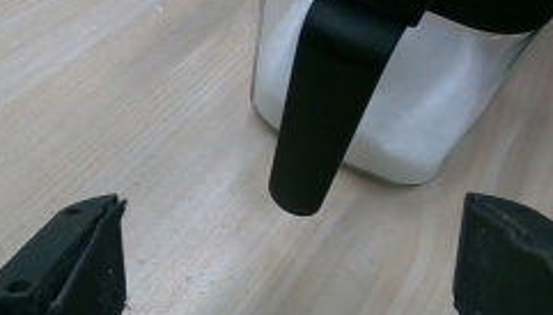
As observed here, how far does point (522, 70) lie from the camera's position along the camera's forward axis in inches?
8.56

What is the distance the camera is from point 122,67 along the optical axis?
0.19 metres

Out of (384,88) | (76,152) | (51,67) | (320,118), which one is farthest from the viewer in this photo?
(51,67)

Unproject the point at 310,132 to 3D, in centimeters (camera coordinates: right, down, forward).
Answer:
(0.8, -0.6, 11.6)

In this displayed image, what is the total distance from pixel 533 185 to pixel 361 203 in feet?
0.21

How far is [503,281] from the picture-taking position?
0.274 ft

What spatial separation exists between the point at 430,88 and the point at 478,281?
6.1 cm

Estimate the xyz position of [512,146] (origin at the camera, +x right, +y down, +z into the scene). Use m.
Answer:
(0.087, -0.004, 0.189)

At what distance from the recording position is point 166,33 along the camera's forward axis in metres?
0.20

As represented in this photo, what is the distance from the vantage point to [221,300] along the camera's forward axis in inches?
5.40

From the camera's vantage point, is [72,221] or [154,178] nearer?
[72,221]

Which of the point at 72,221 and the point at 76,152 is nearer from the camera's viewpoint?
the point at 72,221

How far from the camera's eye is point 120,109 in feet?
0.57

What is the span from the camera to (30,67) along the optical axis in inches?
7.08

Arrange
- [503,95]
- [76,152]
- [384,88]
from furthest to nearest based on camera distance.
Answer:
1. [503,95]
2. [76,152]
3. [384,88]

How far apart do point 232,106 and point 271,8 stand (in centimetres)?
4.9

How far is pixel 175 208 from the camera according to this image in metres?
0.15

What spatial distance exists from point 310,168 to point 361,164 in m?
0.04

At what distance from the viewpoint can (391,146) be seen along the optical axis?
15.3 centimetres

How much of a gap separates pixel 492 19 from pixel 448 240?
0.247 feet

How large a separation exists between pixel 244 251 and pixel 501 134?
0.363 feet

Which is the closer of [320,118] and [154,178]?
[320,118]

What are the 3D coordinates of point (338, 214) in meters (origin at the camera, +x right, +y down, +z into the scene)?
(0.020, 0.019, 0.160)
